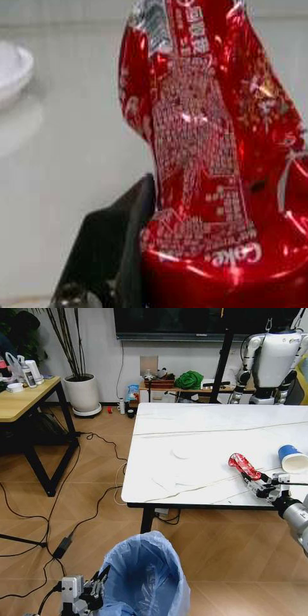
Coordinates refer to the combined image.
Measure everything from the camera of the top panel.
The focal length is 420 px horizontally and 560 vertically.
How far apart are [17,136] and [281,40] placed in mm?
234

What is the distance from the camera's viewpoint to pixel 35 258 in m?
0.190

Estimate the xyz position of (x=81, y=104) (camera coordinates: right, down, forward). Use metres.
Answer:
(-0.051, -0.026, 0.310)

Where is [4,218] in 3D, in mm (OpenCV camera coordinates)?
(-74, 25, 217)

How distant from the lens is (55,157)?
25.6 centimetres

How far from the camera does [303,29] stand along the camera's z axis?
0.388 metres

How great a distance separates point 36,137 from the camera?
28.0 cm

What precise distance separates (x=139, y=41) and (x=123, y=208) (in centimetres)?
6.2

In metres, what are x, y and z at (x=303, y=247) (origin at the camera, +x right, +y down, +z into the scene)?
(0.040, 0.019, 0.107)

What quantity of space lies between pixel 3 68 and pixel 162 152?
25.8cm

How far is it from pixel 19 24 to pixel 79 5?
7.7 cm

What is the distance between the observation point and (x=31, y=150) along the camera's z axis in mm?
266

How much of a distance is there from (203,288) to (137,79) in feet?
0.252

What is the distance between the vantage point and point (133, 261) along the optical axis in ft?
0.356

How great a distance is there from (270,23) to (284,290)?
1.122 ft

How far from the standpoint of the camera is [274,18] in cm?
42.4

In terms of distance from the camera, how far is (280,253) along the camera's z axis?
0.348 ft

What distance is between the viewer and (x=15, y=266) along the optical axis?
188 mm
